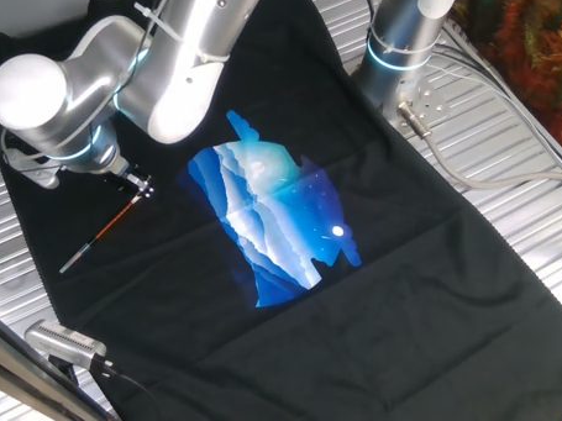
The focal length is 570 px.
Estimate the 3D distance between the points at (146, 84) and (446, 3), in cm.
56.6
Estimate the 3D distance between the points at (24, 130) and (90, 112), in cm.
8.2
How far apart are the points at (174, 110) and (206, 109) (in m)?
0.06
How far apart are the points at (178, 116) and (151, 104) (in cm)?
3.5
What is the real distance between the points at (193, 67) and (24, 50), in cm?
19.0
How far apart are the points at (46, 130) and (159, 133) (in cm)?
13.4
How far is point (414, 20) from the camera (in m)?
0.98
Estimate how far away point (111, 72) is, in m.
0.68
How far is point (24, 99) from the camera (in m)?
0.63
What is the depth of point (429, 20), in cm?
97.7
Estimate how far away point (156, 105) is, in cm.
66.9
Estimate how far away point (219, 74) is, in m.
0.70
